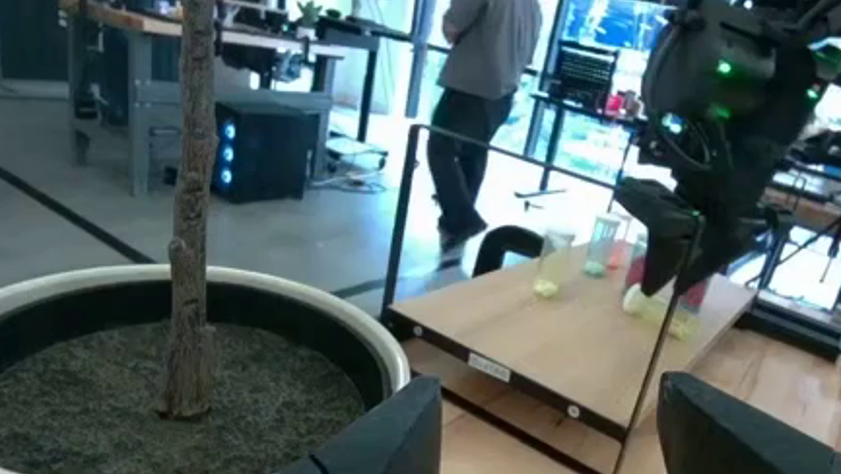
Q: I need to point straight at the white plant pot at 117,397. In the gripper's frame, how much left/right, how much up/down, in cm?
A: left 12.1 / down 3.6
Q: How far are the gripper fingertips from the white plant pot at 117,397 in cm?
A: 14.3
